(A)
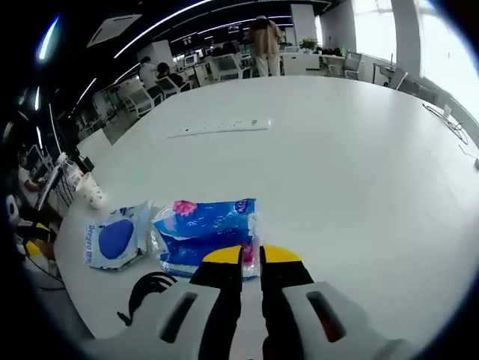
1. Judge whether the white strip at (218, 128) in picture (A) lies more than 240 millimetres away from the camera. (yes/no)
yes
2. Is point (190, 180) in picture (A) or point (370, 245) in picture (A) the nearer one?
point (370, 245) in picture (A)
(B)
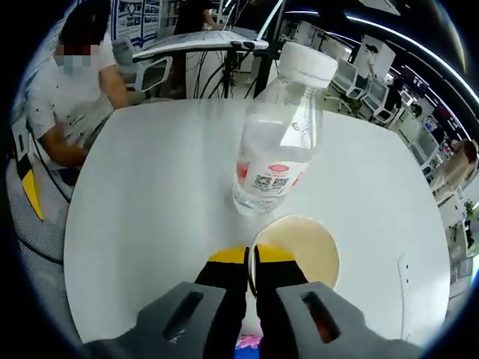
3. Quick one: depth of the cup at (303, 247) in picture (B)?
110 millimetres
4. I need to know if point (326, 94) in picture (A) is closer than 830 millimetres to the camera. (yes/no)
yes
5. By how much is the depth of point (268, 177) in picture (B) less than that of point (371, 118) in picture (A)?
215 millimetres
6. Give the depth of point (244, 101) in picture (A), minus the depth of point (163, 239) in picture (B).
349 millimetres
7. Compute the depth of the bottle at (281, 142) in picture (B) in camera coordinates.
87 millimetres
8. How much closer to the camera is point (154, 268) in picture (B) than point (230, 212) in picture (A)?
72 millimetres
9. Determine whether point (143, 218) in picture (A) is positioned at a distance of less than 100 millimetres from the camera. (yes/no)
no
